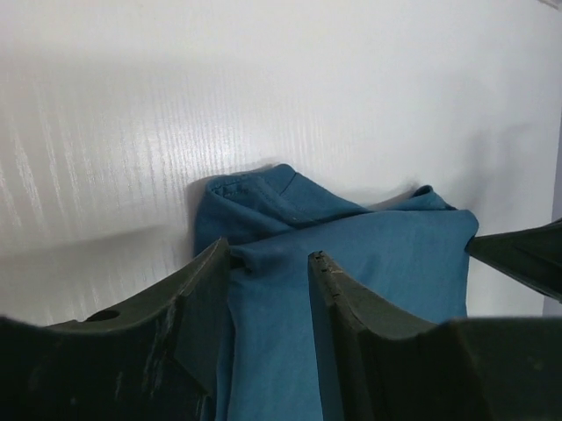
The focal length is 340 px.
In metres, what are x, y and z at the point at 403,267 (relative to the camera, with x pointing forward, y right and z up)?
(0.272, 0.095, -0.042)

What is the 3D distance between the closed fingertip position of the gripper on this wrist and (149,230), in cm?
5.8

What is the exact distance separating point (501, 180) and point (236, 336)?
0.38 metres

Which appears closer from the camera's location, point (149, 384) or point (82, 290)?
point (149, 384)

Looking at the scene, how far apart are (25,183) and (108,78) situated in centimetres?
5.3

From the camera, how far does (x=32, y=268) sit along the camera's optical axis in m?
0.13

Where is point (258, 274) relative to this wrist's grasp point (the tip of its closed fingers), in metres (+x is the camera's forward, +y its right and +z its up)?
(0.036, -0.007, -0.014)

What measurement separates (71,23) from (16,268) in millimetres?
97

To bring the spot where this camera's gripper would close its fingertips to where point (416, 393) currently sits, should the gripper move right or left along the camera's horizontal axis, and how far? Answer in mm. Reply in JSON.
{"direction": "right", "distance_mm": 21}

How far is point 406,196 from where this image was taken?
11.30 inches

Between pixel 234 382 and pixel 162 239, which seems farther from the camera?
pixel 234 382

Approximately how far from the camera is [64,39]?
13.0cm

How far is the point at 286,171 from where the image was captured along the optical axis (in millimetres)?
200

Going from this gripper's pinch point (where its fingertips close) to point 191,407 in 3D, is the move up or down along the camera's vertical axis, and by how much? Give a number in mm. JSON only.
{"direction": "down", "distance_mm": 30}

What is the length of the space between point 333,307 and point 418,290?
0.24 m

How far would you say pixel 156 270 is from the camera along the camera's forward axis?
0.538 feet

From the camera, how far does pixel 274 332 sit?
0.654 feet

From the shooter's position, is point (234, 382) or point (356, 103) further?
point (356, 103)

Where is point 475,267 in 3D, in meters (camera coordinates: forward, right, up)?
(0.396, 0.223, -0.062)

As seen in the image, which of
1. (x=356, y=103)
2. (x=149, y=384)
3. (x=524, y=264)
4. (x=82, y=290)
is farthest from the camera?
(x=524, y=264)

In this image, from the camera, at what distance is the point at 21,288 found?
13.2 cm

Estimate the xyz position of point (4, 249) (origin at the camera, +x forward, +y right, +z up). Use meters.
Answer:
(0.127, -0.104, -0.013)

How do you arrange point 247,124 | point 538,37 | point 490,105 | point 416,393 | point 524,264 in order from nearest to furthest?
point 416,393
point 247,124
point 524,264
point 490,105
point 538,37

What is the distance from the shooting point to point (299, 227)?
8.40 inches

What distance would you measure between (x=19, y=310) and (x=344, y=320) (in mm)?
131

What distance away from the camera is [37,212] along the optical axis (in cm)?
13.2
